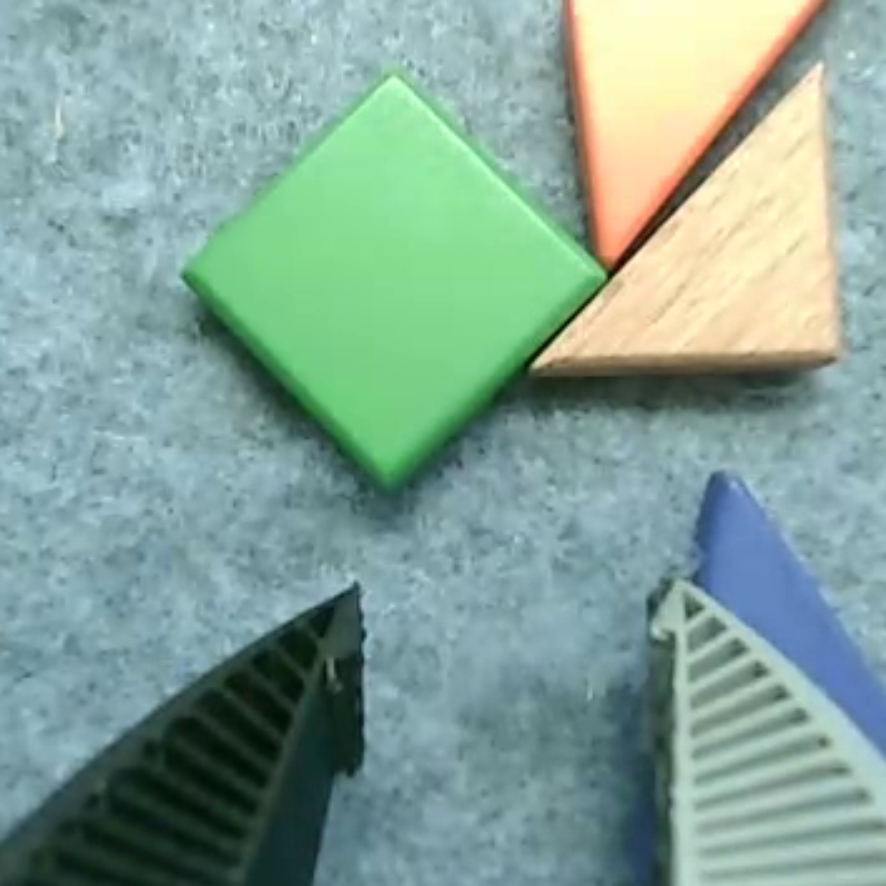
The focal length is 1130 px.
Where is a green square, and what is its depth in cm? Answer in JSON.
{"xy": [392, 277], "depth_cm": 12.8}
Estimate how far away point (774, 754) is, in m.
0.094
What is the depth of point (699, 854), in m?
0.084
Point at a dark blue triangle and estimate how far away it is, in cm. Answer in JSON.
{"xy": [746, 540], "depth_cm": 12.5}
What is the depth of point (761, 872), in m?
0.083
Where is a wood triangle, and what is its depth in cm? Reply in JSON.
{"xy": [731, 272], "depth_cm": 12.7}
